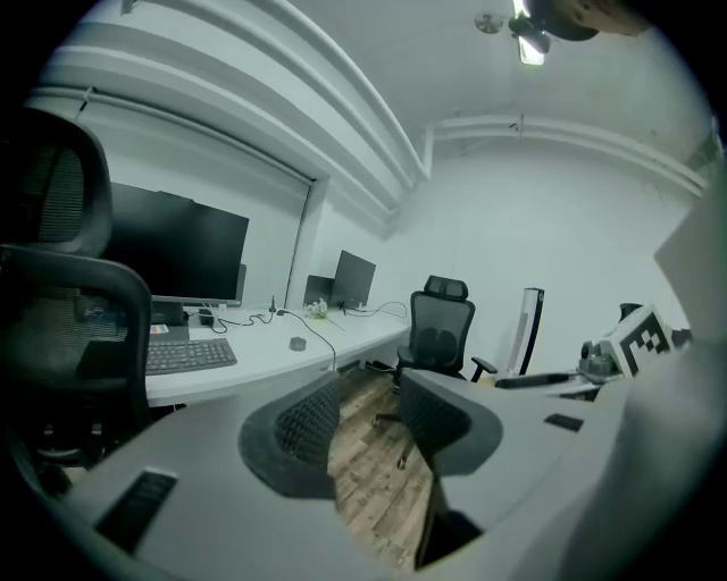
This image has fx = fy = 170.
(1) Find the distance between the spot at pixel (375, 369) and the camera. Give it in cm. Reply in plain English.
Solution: The camera sees the spot at pixel (375, 369) at a depth of 192.6 cm.
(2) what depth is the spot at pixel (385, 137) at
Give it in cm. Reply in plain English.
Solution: Seen from the camera, the spot at pixel (385, 137) lies at a depth of 146.9 cm.
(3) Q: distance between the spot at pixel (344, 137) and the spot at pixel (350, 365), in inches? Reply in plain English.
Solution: The direct distance between the spot at pixel (344, 137) and the spot at pixel (350, 365) works out to 85.8 in.
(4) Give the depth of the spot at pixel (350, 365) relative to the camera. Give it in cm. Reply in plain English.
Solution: The spot at pixel (350, 365) lies at roughly 183.3 cm from the camera.
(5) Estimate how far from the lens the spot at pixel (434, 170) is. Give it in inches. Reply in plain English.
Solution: The depth of the spot at pixel (434, 170) is 69.8 in.
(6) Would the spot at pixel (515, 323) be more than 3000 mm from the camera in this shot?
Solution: no
